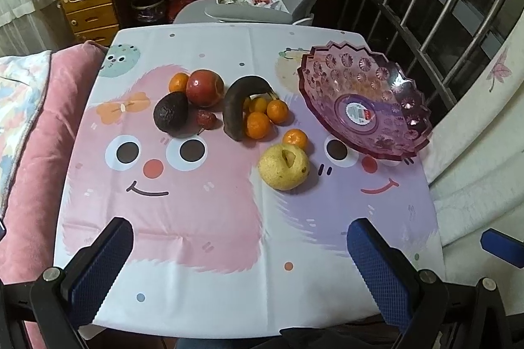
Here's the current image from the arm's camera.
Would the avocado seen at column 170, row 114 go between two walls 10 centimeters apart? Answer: yes
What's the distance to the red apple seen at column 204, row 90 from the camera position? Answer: 41.0 centimeters
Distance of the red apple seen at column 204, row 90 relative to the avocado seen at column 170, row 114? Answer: 7.0 centimeters
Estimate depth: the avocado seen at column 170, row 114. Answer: 39.1 centimeters
